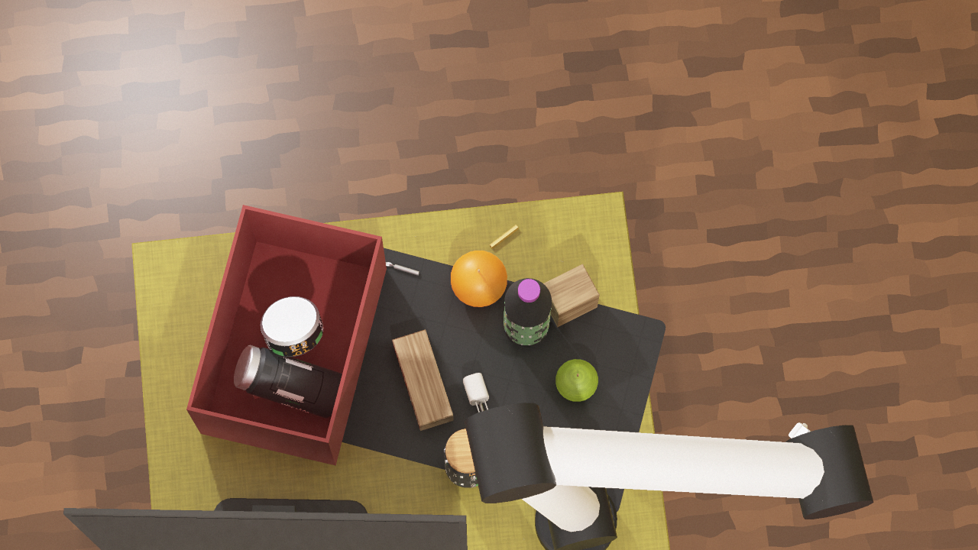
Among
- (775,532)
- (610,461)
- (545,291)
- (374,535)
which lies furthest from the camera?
(775,532)

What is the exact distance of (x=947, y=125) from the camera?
428.4cm

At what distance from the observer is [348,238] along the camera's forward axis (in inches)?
130.35

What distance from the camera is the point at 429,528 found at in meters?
3.010

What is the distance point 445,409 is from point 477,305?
0.522ft

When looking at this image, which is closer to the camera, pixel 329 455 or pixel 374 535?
pixel 374 535

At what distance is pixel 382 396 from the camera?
339.2 centimetres

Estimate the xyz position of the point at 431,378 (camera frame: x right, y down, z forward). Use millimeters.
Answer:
(-82, 148, 3361)

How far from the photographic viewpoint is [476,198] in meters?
4.245

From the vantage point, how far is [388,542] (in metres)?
3.130

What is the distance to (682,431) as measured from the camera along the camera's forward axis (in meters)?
4.136

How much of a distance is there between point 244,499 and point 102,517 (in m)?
0.401

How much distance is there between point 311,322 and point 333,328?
0.126m

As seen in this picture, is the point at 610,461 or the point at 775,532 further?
the point at 775,532

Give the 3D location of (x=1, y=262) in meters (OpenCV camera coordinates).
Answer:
(-0.872, -0.023, 4.211)

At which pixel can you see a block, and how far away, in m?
(571, 295), 3.354 m

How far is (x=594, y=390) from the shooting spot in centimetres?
335.9

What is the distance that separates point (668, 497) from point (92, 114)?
1.250 m
